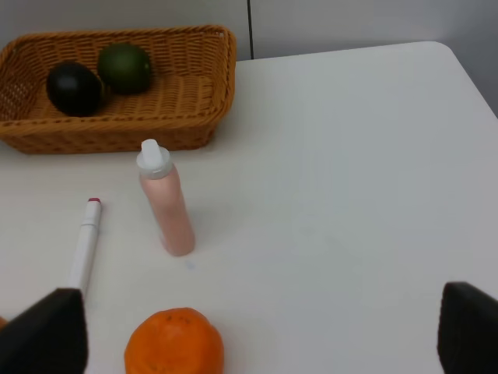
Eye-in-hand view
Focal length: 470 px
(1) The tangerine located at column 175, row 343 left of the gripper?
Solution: yes
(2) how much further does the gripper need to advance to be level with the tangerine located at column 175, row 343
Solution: 17.2cm forward.
